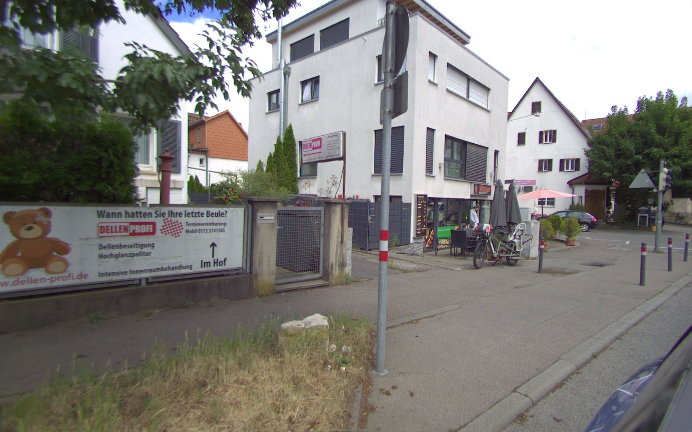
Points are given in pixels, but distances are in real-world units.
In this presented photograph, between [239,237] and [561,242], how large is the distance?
53.2ft

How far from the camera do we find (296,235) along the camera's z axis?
7116 millimetres

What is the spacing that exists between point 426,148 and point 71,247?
11.2 metres

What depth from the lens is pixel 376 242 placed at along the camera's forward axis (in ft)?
36.9

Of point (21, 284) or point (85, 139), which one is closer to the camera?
point (21, 284)

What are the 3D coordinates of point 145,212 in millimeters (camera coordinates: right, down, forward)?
(-2511, 13, 4584)

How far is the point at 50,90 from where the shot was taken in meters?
1.71

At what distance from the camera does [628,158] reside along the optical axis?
2498 cm

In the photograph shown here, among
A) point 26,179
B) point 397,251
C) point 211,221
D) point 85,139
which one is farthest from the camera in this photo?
point 397,251

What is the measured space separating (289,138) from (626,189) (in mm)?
27103

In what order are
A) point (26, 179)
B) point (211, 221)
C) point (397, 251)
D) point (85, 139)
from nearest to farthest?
point (26, 179)
point (85, 139)
point (211, 221)
point (397, 251)

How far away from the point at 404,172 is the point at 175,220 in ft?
30.6

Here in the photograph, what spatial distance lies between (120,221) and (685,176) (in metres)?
32.3

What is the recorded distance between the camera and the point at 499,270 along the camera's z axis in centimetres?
866

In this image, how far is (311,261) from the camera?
6.70 metres

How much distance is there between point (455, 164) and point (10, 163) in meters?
14.8

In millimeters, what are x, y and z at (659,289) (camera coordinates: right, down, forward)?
(5937, 1407, 6686)

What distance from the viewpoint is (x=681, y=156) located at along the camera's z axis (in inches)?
907

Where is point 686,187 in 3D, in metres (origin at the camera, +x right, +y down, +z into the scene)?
(25.76, -1.78, 26.69)

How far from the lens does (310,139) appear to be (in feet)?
23.9

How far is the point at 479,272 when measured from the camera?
833 centimetres

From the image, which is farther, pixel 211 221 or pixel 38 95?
pixel 211 221

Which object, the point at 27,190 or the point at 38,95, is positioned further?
the point at 27,190
